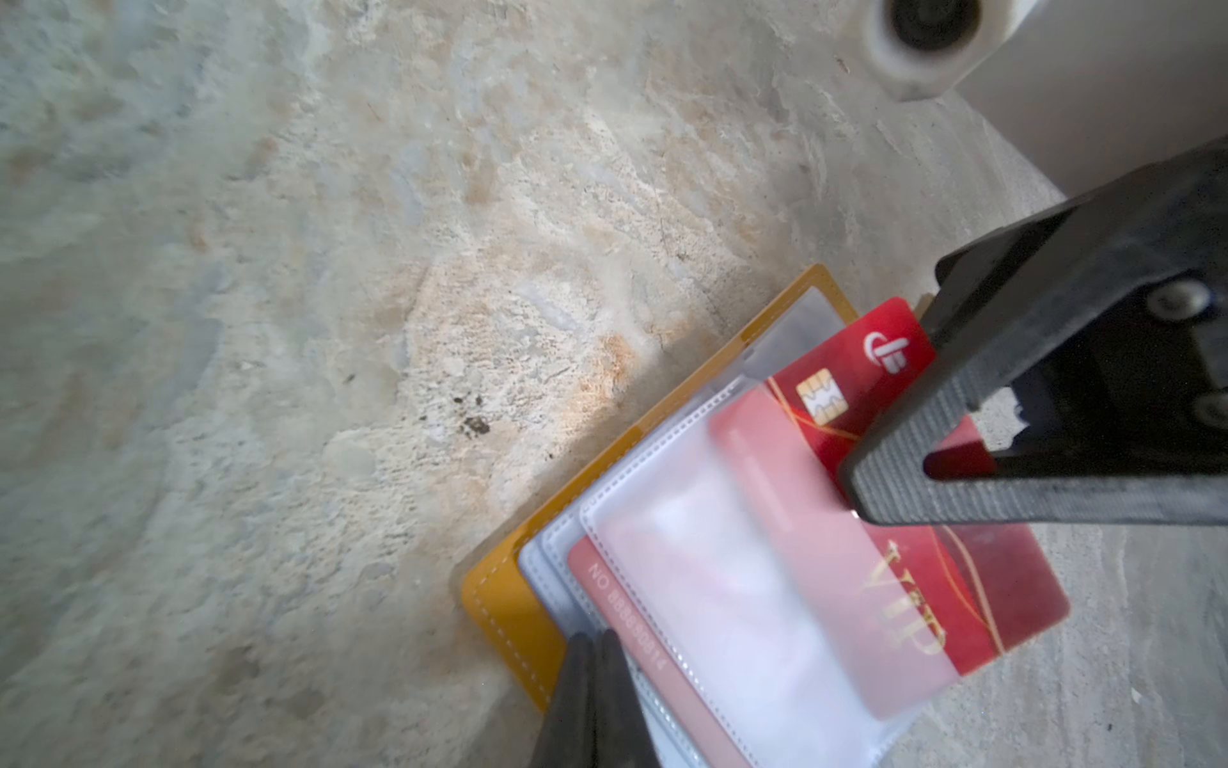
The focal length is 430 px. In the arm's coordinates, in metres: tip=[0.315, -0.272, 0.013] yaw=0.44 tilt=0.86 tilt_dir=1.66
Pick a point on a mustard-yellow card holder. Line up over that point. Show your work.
Mustard-yellow card holder: pixel (512, 618)
Where the gripper would land: (574, 649)
Gap right in the picture ≈ -0.015 m
Gap up in the picture ≈ 0.007 m
Picture right, in the arm's axes = (cos(yaw), sin(yaw)) = (cos(0.44), sin(0.44)) = (0.905, 0.426)
Picture up, in the arm's axes = (-sin(yaw), cos(yaw)) = (-0.426, 0.905)
Move = gap right * picture right + gap up * picture up = -0.015 * (0.905, 0.426) + 0.007 * (-0.426, 0.905) = (-0.017, 0.000) m
Target = tip + move = (0.315, -0.272) + (-0.017, 0.000) = (0.298, -0.272) m
Length of the move = sqrt((-0.017)^2 + 0.000^2) = 0.017 m
Lined up already (within 0.02 m)? 0.017 < 0.02, so yes
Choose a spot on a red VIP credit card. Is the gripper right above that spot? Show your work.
Red VIP credit card: pixel (996, 584)
Where the gripper would land: (574, 649)
Gap right in the picture ≈ 0.090 m
Gap up in the picture ≈ 0.013 m
Picture right, in the arm's axes = (cos(yaw), sin(yaw)) = (cos(0.44), sin(0.44)) = (0.905, 0.426)
Picture up, in the arm's axes = (-sin(yaw), cos(yaw)) = (-0.426, 0.905)
Move = gap right * picture right + gap up * picture up = 0.090 * (0.905, 0.426) + 0.013 * (-0.426, 0.905) = (0.076, 0.050) m
Target = tip + move = (0.315, -0.272) + (0.076, 0.050) = (0.391, -0.222) m
Length of the move = sqrt(0.076^2 + 0.050^2) = 0.091 m
Lined up (within 0.02 m)? 0.091 >= 0.02, so no
